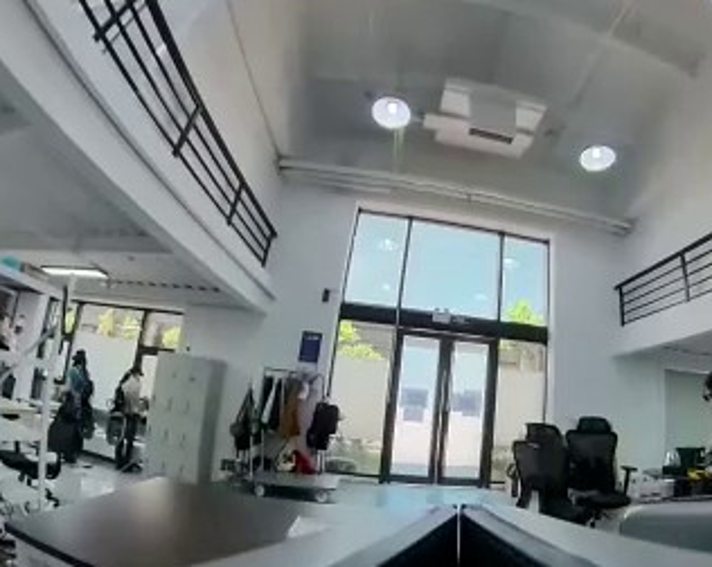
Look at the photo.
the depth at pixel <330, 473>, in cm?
The camera is 485.4 centimetres from pixel <330, 473>.

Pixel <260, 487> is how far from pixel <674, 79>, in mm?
About 8073 millimetres, straight-line.

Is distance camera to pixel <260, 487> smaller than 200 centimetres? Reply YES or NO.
NO

